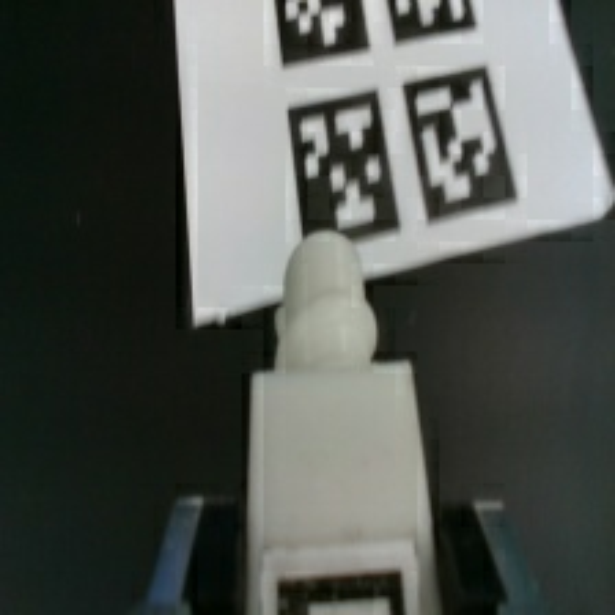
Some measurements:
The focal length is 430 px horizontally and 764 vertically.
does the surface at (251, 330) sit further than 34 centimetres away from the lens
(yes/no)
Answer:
No
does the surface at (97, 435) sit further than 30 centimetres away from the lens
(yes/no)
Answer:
No
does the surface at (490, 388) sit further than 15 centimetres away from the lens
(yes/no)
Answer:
Yes
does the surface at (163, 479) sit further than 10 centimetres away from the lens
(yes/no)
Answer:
Yes
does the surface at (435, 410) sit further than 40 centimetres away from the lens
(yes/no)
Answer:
No
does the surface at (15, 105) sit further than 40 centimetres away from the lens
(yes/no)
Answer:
No
